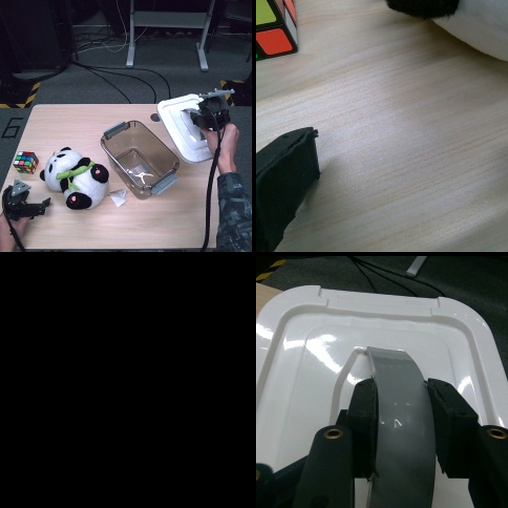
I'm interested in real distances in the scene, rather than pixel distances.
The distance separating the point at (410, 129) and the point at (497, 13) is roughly 2in.
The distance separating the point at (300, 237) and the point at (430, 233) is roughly 2in.
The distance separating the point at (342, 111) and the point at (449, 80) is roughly 2in.
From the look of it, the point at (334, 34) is 5in from the camera.
